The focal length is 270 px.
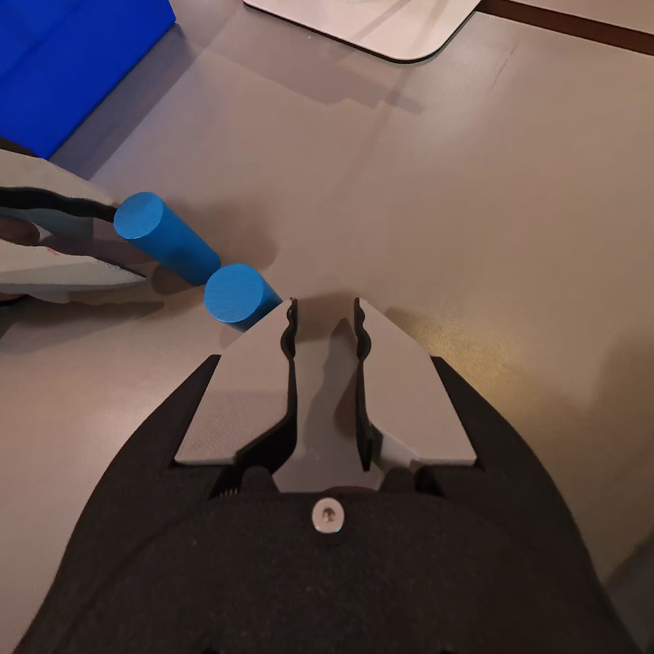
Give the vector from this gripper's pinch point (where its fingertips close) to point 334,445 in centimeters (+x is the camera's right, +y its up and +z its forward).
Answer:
(0.5, -8.4, 0.7)

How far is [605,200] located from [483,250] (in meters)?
0.082

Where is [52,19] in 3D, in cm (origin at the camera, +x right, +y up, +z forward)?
(-21.5, 24.1, 21.5)

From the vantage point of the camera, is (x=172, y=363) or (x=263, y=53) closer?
(x=172, y=363)

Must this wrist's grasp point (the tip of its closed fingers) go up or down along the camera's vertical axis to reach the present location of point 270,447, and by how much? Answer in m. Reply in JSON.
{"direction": "down", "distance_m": 0.044}

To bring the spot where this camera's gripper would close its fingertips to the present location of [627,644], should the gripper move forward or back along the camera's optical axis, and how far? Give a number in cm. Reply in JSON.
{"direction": "back", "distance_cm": 11.3}

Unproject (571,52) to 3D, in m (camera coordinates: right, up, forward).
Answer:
(0.184, 0.207, 0.207)

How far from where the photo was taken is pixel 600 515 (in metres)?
0.134

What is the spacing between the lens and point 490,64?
214 millimetres

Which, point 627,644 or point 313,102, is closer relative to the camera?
point 627,644

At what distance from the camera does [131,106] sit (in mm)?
262

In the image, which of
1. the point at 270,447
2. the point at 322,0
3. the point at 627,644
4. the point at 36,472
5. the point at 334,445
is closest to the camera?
the point at 627,644

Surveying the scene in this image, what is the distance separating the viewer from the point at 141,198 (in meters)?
0.149

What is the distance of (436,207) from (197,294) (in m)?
0.180

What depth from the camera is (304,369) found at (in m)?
0.174

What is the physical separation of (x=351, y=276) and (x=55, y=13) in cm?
31.2

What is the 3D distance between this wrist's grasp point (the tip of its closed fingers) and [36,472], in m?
0.222

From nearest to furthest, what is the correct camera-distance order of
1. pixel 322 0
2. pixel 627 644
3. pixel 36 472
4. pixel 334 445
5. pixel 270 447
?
pixel 627 644 < pixel 270 447 < pixel 334 445 < pixel 36 472 < pixel 322 0

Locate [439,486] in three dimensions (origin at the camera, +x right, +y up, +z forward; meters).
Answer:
(0.024, -0.034, 0.058)

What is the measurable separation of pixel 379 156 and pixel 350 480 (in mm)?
223

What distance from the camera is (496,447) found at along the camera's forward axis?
2.59 inches

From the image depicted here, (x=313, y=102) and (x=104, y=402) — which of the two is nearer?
(x=104, y=402)

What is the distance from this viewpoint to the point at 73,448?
18.2 centimetres

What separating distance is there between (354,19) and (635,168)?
0.254 metres

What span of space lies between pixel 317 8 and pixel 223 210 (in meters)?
0.220

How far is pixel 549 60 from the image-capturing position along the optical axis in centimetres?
20.8

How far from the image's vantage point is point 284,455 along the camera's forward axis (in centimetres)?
7.6
